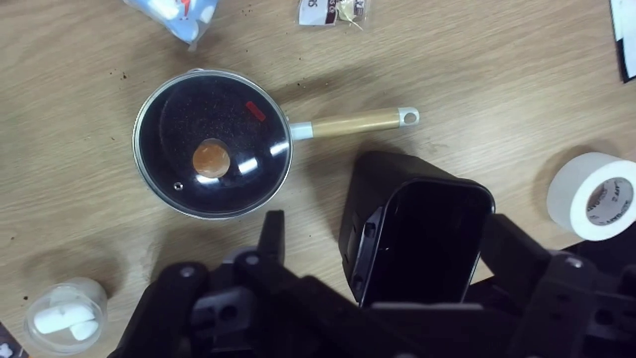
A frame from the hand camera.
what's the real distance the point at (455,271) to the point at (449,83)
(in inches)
10.1

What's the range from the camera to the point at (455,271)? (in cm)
45.5

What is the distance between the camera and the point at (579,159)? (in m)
0.576

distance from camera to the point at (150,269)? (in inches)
20.7

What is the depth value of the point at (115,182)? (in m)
0.476

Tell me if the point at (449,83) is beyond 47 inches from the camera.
No

